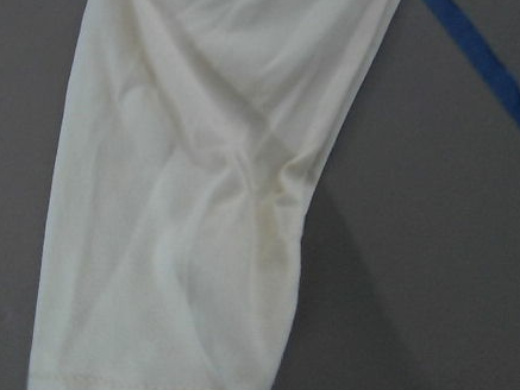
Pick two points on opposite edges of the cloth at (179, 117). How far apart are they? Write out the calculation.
Physical span ≈ 9.9 cm
Opposite edges: (70, 79), (322, 168)
Span in the image = √((322 - 70)² + (168 - 79)²) = 267 px
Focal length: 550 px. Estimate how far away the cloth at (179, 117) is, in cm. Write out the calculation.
Depth = focal length · physical span / span in the image = 550 · 9.9 / 267 = 20.4 cm
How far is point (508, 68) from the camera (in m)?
0.21
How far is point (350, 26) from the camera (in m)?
0.21
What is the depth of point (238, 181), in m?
0.19
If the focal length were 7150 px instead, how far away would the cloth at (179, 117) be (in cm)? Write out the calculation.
Depth = focal length · physical span / span in the image = 7150 · 9.9 / 267 = 265.1 cm
